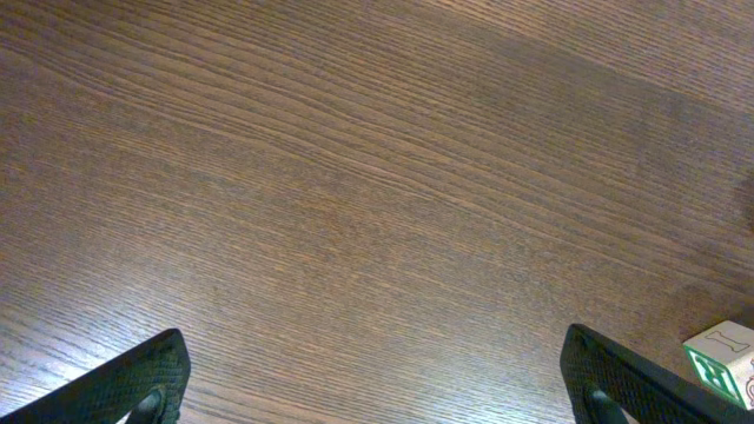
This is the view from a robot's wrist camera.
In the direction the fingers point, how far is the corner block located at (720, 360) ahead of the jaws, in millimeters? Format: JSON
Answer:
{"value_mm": 81}
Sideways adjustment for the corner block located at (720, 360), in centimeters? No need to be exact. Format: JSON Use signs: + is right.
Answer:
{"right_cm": 19}
